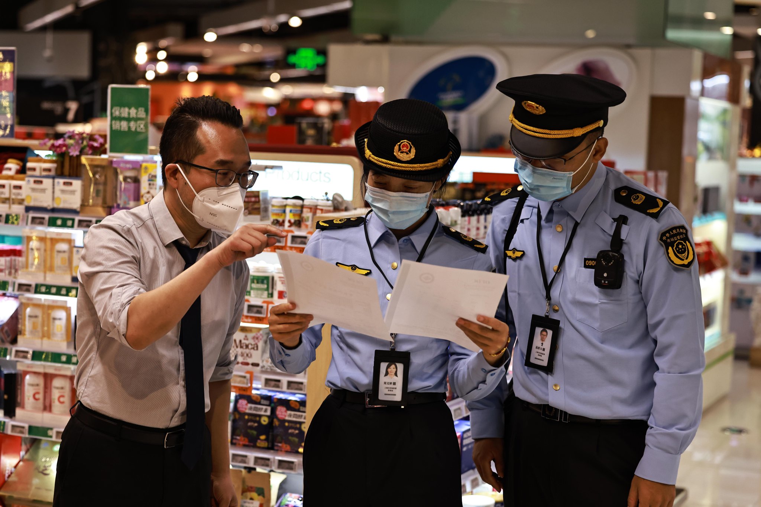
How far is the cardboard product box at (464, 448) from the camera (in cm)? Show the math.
Edges: (462, 418), (469, 470)
Real span ≈ 24.8 cm
Span in pixels = √((469 - 462)² + (470 - 418)²) = 52 px
Focal length ≈ 780 px
Distance from the camera = focal length · real span / span in pixels = 780 · 24.8 / 52 = 372.0 cm
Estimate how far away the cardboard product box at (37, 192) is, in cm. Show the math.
Edges: (39, 176), (39, 207)
Real span ≈ 15.2 cm
Span in pixels = 207 - 176 = 31 px
Distance from the camera = focal length · real span / span in pixels = 780 · 15.2 / 31 = 382.5 cm
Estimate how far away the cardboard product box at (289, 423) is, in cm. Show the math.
Edges: (289, 395), (288, 451)
Real span ≈ 25.4 cm
Span in pixels = √((289 - 288)² + (451 - 395)²) = 56 px
Distance from the camera = focal length · real span / span in pixels = 780 · 25.4 / 56 = 353.8 cm
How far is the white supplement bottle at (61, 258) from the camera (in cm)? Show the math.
Edges: (62, 241), (61, 274)
Real span ≈ 16.2 cm
Span in pixels = √((62 - 61)² + (274 - 241)²) = 33 px
Distance from the camera = focal length · real span / span in pixels = 780 · 16.2 / 33 = 382.9 cm
